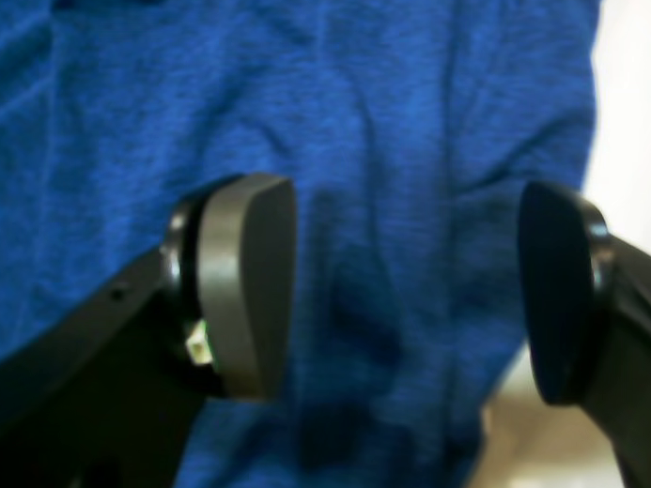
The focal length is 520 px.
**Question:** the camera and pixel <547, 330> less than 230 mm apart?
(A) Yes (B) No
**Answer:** (A)

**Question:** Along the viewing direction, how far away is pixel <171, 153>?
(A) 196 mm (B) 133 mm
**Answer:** (A)

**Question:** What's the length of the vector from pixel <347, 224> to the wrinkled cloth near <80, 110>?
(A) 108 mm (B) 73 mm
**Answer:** (A)

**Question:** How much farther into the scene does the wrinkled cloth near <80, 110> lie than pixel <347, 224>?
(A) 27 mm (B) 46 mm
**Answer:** (A)

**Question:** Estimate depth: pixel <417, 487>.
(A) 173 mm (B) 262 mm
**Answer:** (A)

